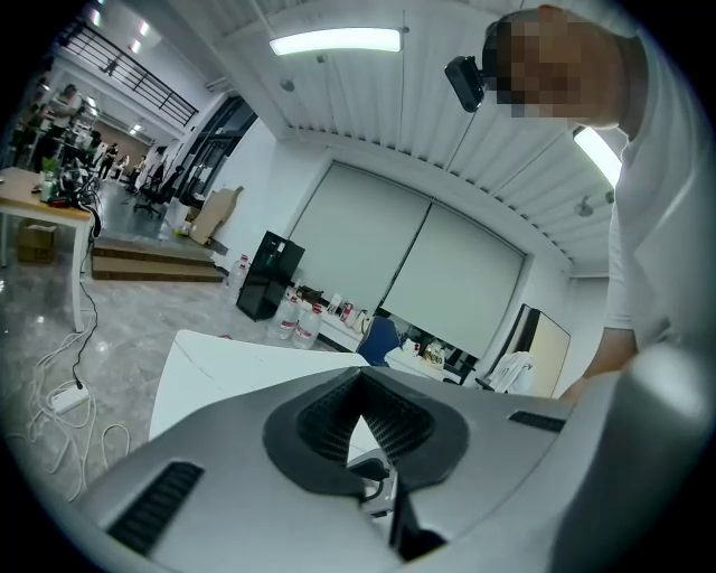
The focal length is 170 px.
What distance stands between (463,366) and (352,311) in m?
1.993

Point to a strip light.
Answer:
(337,44)

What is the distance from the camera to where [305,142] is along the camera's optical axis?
2.443 metres

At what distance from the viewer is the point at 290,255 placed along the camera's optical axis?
1.990 metres

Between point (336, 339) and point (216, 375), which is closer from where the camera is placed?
point (216, 375)

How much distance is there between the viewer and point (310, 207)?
2630 mm

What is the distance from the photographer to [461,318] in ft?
7.575

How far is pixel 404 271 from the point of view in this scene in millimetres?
2438

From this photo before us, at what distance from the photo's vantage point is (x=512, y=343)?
186.2cm

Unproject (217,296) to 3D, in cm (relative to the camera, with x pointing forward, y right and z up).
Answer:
(191.8, -193.9, -16.1)

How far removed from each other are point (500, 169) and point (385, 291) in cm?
224.8

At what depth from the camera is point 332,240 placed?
2.573 metres

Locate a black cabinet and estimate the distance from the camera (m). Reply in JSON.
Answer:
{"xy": [270, 278], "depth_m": 1.870}

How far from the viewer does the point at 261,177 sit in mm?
2568

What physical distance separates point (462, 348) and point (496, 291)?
1039mm

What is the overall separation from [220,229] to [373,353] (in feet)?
11.417

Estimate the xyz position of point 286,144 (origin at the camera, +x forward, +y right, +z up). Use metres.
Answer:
(2.502, -1.357, 2.631)

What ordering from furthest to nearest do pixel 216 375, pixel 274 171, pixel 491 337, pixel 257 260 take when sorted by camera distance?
pixel 274 171 > pixel 491 337 > pixel 257 260 > pixel 216 375

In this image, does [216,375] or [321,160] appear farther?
[321,160]
